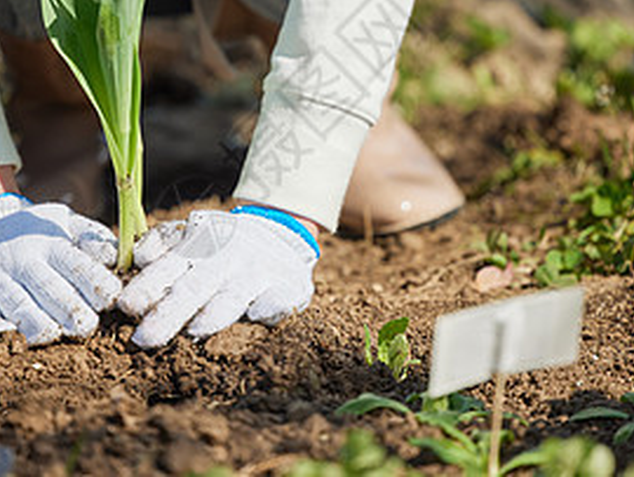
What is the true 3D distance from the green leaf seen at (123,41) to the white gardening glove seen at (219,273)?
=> 15cm.
